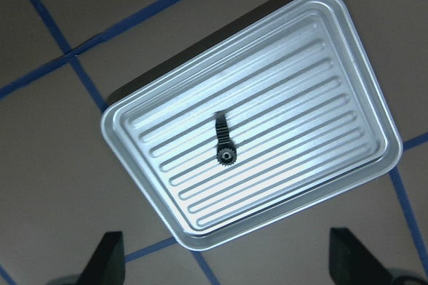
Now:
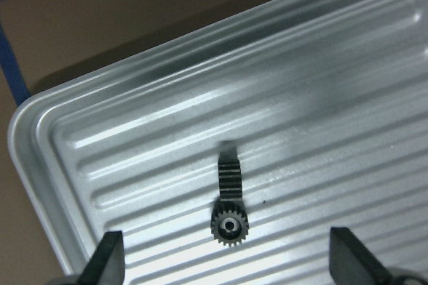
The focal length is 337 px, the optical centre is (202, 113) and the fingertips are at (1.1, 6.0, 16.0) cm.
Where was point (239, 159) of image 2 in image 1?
[227, 120]
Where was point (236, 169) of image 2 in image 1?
[225, 127]
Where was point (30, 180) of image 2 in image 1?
[116, 148]
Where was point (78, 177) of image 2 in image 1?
[141, 142]
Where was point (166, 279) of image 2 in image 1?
[197, 189]
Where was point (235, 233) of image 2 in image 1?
[230, 159]
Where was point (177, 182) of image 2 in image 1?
[195, 137]
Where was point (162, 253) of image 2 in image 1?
[193, 176]
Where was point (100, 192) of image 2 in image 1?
[154, 149]
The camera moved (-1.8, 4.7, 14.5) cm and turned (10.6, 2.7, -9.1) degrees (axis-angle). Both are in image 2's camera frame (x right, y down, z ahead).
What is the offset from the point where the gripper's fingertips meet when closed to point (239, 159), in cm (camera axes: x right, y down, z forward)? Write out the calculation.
Match in image 1: (227, 120)
Lens distortion: small
Without the rotation = (227, 120) rotated by (-10.6, -2.7, 9.1) degrees = (205, 186)
Parallax in x = 205 - 239 = -34 px
Pixels from centre = 205 - 202 = 3 px
Depth = (focal length * move right - pixels from centre * move ahead) / parallax = (337 * (-1.8) - 3 * 14.5) / (-34) = (-606.6 - 43.5) / (-34) = -650.1 / (-34) = 19.1 cm
Right of the camera = (x - centre x) * depth / focal length = (239 - 202) * 19.1 / 337 = 2.1 cm
Down from the camera = (y - centre y) * depth / focal length = (159 - 113) * 19.1 / 337 = 2.6 cm
Offset = (right, down, depth) - fingertips = (2.1, 2.6, 19.1) - (1.1, 6.0, 16.0) = (1.0, -3.4, 3.1) cm
Between the fingers? no
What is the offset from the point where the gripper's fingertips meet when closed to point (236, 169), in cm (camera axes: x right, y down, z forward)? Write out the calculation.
Match in image 1: (225, 127)
Lens distortion: small
Without the rotation = (225, 127) rotated by (-10.6, -2.7, 9.1) degrees = (202, 193)
Parallax in x = 202 - 236 = -34 px
Pixels from centre = 202 - 202 = 0 px
Depth = (focal length * move right - pixels from centre * move ahead) / parallax = (337 * (-1.8) - 0 * 14.5) / (-34) = (-606.6 - 0) / (-34) = -606.6 / (-34) = 17.8 cm
Right of the camera = (x - centre x) * depth / focal length = (236 - 202) * 17.8 / 337 = 1.8 cm
Down from the camera = (y - centre y) * depth / focal length = (169 - 113) * 17.8 / 337 = 3.0 cm
Offset = (right, down, depth) - fingertips = (1.8, 3.0, 17.8) - (1.1, 6.0, 16.0) = (0.7, -3.0, 1.8) cm
Between the fingers? no
